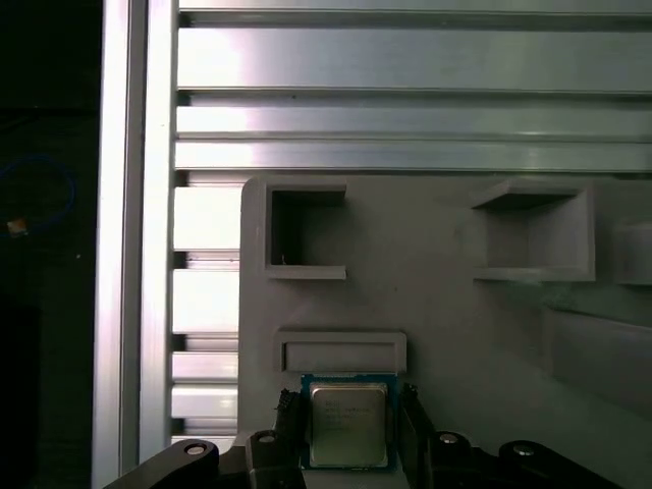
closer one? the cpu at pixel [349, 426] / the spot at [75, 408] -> the cpu at pixel [349, 426]
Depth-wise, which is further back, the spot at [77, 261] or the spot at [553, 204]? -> the spot at [77, 261]
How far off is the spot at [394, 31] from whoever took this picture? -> 0.201 metres
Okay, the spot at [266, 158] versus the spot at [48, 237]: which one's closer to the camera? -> the spot at [266, 158]
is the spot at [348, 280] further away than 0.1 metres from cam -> yes
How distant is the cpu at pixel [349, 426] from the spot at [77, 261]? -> 1.128 metres
